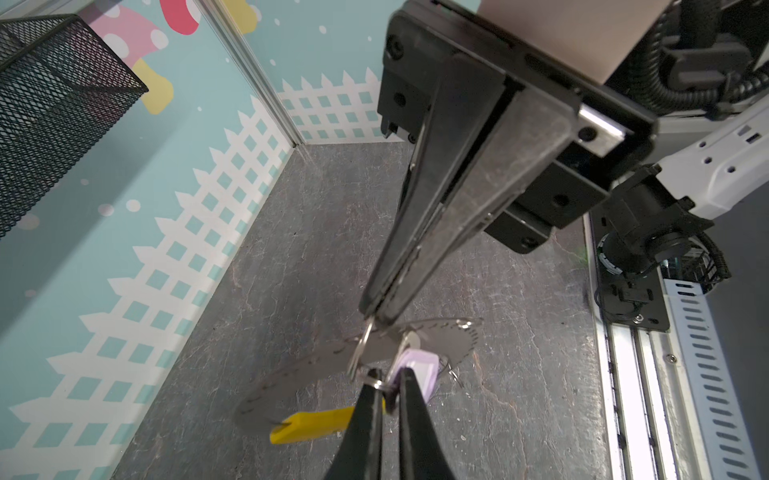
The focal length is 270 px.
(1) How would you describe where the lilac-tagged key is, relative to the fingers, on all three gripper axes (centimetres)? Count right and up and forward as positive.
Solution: (1.2, 0.5, 0.6)
